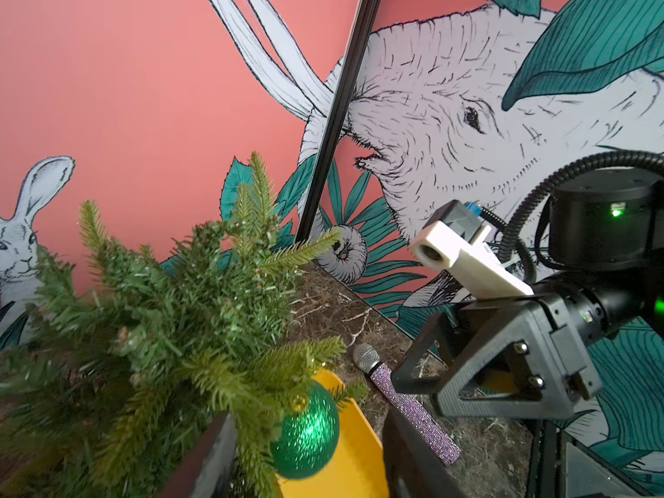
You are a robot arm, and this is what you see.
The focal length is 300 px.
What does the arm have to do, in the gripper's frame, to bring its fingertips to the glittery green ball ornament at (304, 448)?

left: 0.1 inches / down: 3.3 inches / forward: 1.8 inches

